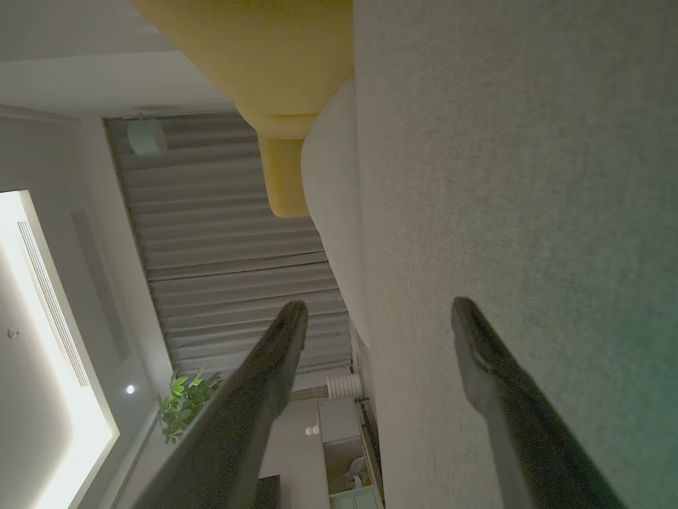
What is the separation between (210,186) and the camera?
3671 millimetres

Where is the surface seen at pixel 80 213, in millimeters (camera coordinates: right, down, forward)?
(-2319, -359, 3362)

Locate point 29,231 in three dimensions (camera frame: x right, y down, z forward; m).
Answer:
(-2.186, -0.158, 2.630)

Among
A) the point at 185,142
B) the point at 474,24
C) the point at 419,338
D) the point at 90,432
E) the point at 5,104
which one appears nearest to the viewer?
the point at 474,24

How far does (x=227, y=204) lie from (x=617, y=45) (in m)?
3.86

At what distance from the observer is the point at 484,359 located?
0.07 metres

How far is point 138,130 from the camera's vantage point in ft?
9.80

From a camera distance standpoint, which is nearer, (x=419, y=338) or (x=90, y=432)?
(x=419, y=338)

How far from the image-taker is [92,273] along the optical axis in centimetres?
340.1

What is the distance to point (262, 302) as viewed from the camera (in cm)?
399.4

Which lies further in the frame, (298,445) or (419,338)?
(298,445)

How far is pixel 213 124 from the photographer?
3552 mm

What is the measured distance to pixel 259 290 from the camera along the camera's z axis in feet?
12.97

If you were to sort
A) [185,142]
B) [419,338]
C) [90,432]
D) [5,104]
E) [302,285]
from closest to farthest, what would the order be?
[419,338] → [5,104] → [90,432] → [185,142] → [302,285]

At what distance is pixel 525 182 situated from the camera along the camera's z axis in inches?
4.30

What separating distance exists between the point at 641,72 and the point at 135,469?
4.16m

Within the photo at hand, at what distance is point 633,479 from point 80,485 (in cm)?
370.6

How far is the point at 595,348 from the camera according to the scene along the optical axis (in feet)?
0.29

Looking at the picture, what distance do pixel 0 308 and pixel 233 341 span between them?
6.892ft

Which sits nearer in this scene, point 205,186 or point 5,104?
point 5,104

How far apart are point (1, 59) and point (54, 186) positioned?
1744 millimetres

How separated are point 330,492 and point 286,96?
2.63 m

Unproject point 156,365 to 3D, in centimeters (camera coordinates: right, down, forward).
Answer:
(-203.9, 125.3, 400.0)
